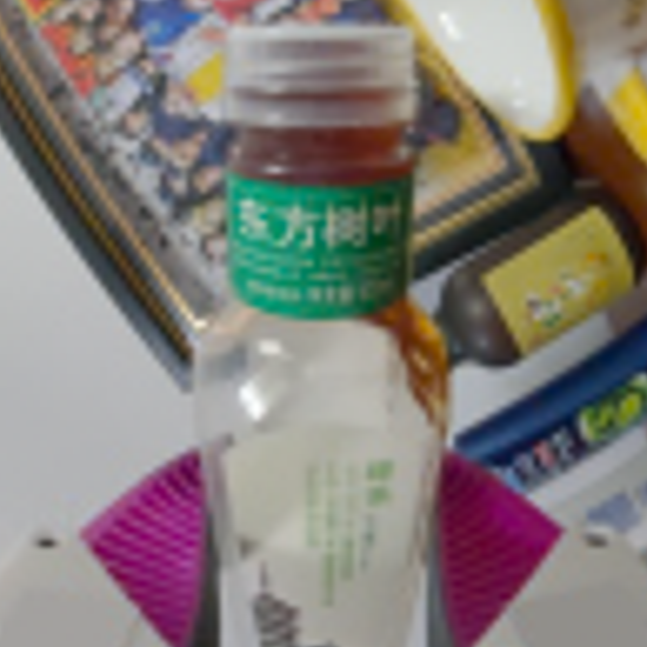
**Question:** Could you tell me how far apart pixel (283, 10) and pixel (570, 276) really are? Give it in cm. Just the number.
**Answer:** 24

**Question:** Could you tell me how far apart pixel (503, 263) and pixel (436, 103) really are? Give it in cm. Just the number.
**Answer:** 11

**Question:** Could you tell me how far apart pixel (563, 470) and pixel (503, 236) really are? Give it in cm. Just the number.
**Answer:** 17

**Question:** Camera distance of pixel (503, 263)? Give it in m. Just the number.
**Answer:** 0.33

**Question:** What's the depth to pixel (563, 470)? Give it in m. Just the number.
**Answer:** 0.37

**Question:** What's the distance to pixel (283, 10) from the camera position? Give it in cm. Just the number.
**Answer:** 33

